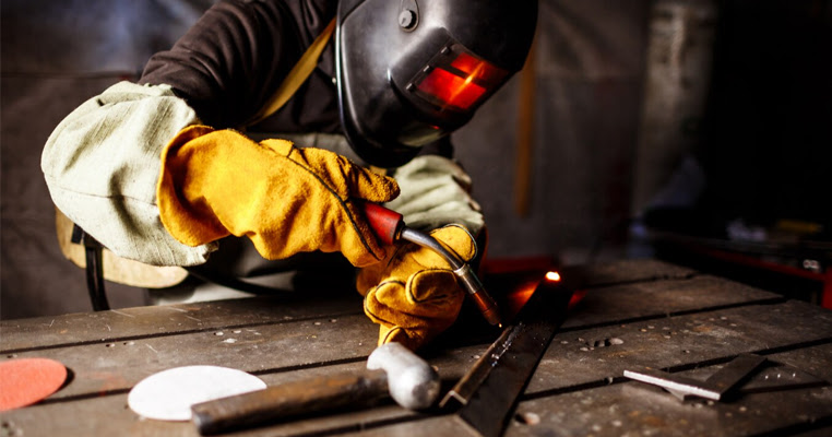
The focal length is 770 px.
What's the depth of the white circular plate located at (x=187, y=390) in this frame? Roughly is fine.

Approx. 0.66 m.

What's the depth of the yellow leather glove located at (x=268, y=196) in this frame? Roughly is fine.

Approx. 0.70 m.

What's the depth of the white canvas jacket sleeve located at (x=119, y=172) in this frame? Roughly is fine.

Approx. 0.74 m.

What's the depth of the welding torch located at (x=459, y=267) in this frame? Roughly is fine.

Approx. 0.76 m.

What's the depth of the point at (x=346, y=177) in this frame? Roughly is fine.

Approx. 0.73 m.

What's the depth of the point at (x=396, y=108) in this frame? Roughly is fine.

Approx. 0.93 m.

